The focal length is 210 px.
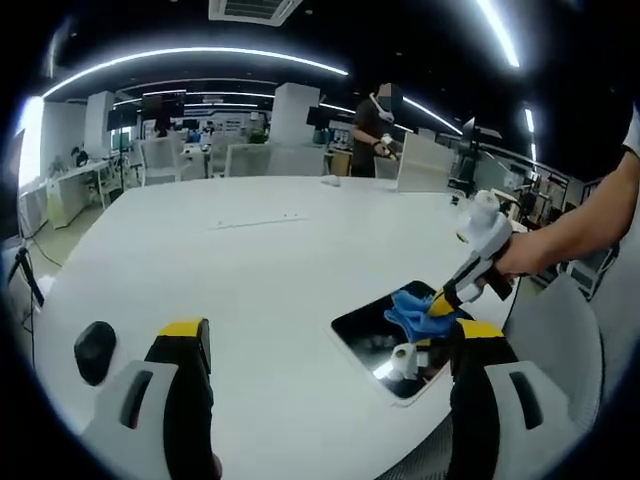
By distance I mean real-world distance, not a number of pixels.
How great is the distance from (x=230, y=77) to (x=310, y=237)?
568.6 centimetres

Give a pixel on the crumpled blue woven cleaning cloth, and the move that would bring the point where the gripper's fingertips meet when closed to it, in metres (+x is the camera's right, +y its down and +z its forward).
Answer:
(412, 310), offset (0.133, 0.064, 0.176)

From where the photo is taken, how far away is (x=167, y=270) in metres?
0.335

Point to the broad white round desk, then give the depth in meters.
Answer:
[250, 269], 0.395 meters

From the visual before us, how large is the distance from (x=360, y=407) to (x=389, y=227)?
0.594 m

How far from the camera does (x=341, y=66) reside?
11.769 feet

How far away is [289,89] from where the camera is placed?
4024 mm

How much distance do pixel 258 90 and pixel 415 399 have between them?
6.341 metres

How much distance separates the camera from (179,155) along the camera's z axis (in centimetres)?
152.6

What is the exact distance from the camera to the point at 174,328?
2.96 inches

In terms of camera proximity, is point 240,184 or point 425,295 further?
point 240,184

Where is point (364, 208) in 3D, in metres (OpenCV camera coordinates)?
(0.146, -0.118, 0.862)

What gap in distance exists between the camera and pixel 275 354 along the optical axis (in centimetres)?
23.7

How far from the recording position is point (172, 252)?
15.39 inches

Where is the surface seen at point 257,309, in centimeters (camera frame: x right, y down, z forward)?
(-11.2, 11.3, 30.5)

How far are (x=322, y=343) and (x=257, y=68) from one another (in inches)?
219.15

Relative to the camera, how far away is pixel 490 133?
12.995ft

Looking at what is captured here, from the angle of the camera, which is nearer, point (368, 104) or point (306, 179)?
point (306, 179)

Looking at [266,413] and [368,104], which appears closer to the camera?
[266,413]
